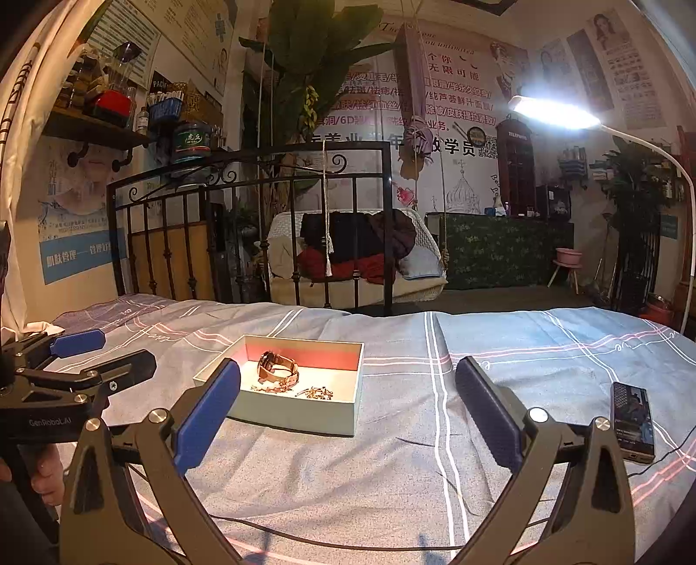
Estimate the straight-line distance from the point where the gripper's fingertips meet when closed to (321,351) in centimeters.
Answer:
28.0

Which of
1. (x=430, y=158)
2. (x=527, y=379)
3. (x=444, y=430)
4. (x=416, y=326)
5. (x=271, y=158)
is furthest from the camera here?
(x=430, y=158)

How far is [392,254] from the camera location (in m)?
0.99

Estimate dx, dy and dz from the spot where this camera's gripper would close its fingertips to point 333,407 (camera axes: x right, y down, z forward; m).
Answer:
(-0.014, 0.091, 0.121)

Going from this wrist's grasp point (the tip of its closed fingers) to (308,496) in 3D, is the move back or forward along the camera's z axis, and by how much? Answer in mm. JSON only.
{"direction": "forward", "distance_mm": 42}

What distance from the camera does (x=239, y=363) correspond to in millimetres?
392

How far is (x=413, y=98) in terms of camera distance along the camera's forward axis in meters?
2.11

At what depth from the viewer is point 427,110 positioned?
2.40 metres

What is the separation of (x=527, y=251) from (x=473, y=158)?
3.853 feet

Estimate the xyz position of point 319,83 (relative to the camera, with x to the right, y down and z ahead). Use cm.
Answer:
(-24.2, -175.8, 190.1)

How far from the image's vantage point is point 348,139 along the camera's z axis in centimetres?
245.9

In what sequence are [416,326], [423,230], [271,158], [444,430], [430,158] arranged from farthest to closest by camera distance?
[430,158], [271,158], [423,230], [416,326], [444,430]

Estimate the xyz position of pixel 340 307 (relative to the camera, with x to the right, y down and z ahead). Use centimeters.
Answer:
(-3.2, 14.3, 147.3)

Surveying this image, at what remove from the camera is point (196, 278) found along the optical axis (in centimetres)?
97.6

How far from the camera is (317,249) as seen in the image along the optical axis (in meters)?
1.63

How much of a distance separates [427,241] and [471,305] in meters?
0.69

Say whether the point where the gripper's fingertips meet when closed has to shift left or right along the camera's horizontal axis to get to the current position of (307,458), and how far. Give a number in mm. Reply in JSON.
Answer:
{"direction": "left", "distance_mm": 40}

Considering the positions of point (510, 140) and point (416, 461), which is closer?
point (416, 461)

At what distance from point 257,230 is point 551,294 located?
9.517ft

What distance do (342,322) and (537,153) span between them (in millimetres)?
3453

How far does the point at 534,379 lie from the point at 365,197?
8.205 feet

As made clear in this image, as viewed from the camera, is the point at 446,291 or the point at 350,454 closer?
the point at 350,454

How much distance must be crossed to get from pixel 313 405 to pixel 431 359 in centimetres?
23.4

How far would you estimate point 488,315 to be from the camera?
0.55 meters

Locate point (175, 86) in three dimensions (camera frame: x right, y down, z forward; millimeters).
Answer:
(-1001, -1142, 1010)

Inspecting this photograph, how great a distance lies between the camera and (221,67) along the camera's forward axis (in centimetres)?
177.8

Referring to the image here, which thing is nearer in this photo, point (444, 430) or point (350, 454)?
point (350, 454)
